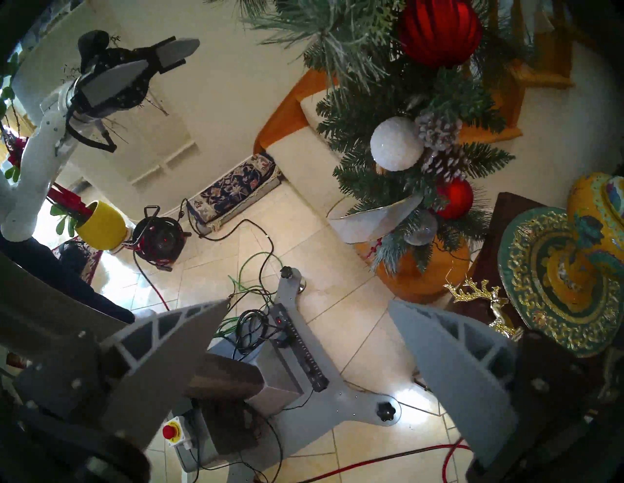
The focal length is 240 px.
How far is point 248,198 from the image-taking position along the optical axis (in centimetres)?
161.5

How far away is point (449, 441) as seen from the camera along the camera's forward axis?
0.67 metres

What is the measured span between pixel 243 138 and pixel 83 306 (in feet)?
5.10

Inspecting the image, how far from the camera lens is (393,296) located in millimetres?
1020

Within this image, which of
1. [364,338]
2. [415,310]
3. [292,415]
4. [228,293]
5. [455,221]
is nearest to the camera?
[415,310]

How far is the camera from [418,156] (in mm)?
285

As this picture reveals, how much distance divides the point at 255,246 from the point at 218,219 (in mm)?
356

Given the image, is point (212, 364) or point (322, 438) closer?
point (212, 364)

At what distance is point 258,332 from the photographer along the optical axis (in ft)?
3.25

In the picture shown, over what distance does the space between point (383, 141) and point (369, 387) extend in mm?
897

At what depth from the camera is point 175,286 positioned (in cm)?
143.0

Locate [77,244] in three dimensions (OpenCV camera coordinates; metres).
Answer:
(-2.171, 0.053, 1.885)

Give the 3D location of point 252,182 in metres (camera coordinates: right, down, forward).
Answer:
(-0.378, -0.384, 1.601)

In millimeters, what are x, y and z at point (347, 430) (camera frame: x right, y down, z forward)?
(147, 703, 786)

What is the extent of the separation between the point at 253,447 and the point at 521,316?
93.7 cm

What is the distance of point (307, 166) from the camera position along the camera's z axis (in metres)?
1.46

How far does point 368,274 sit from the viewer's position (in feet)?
3.66

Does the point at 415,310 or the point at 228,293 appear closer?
the point at 415,310

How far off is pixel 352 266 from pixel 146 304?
1.30 metres

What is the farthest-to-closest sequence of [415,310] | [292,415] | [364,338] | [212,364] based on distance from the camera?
1. [364,338]
2. [292,415]
3. [212,364]
4. [415,310]

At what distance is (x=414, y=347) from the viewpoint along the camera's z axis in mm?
90

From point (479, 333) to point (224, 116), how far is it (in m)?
1.72

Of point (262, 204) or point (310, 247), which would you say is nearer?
point (310, 247)
